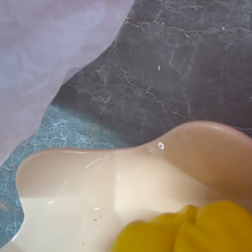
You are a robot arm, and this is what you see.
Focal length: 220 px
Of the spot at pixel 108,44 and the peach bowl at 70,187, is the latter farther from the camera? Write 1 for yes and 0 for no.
0
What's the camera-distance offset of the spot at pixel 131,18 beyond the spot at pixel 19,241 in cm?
3.1
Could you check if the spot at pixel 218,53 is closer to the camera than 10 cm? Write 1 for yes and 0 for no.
0
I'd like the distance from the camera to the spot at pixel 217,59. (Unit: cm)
14.7
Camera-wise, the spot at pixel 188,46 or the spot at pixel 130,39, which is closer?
spot at pixel 188,46
